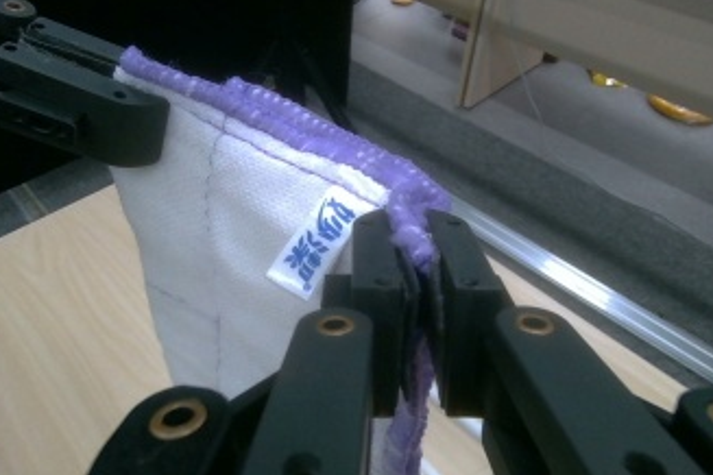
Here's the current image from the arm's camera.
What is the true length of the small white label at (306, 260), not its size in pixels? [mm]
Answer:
25mm
